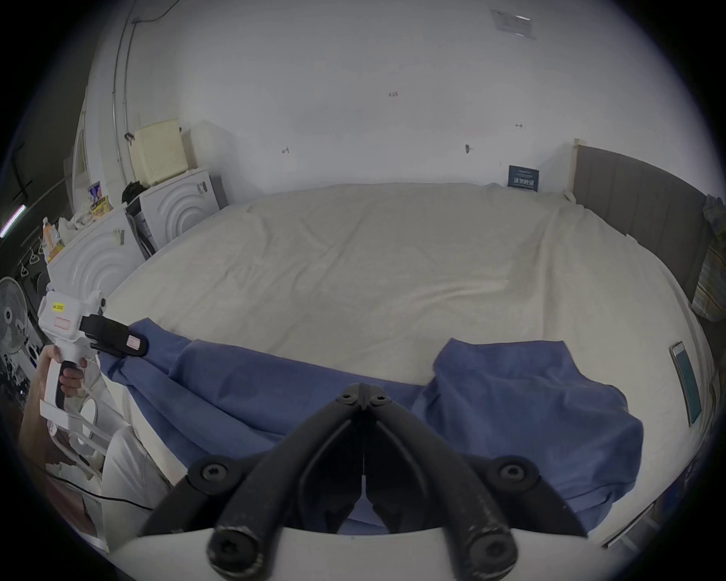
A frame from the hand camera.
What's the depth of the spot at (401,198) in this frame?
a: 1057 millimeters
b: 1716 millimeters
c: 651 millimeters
c
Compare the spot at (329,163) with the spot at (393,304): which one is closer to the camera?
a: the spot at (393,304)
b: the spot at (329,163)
a
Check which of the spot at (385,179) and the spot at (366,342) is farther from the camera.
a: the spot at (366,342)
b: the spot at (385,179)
b
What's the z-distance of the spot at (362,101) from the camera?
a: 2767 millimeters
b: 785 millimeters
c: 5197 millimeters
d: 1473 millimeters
b
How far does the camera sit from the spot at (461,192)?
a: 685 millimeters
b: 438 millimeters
a
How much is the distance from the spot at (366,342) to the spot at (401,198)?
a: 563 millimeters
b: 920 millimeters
a
